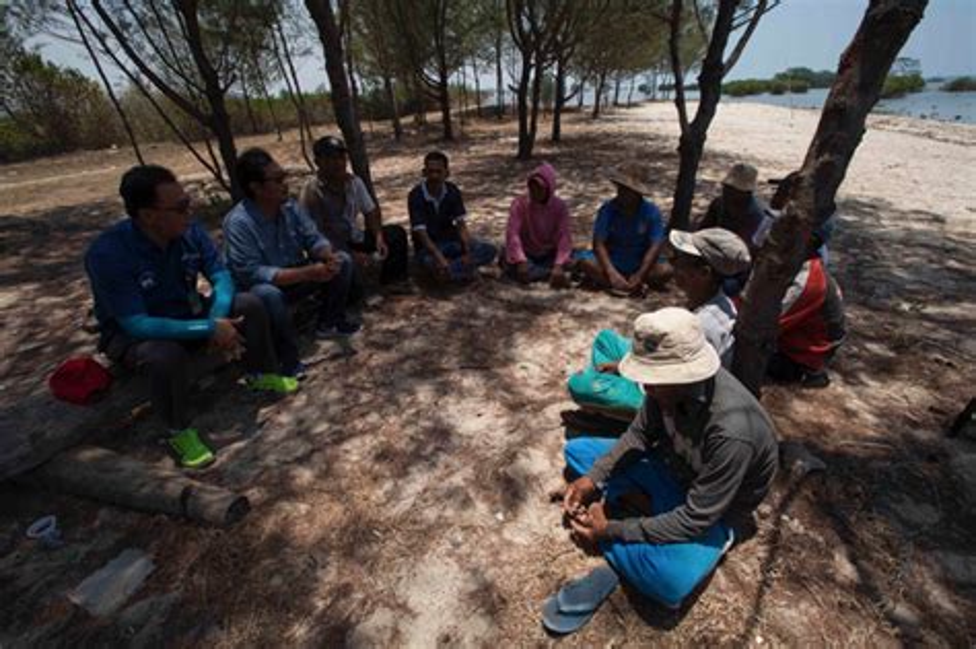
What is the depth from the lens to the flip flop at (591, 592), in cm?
199.9
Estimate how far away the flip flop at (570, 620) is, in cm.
193.5
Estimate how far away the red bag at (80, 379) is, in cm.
279.9
